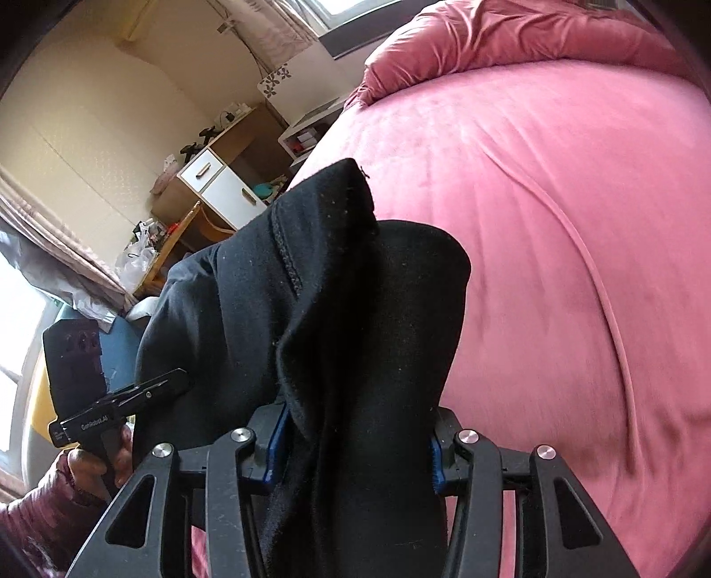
distance from camera to the point at (442,95), in inches? Number only. Answer: 18.9
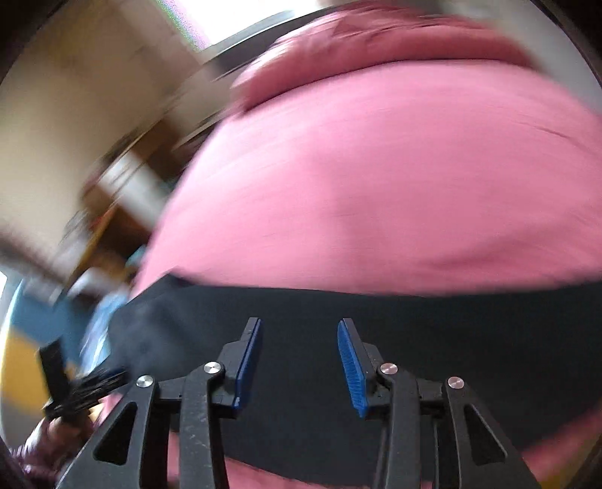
distance from camera to the point at (141,202), in inches? Number only. Answer: 50.1
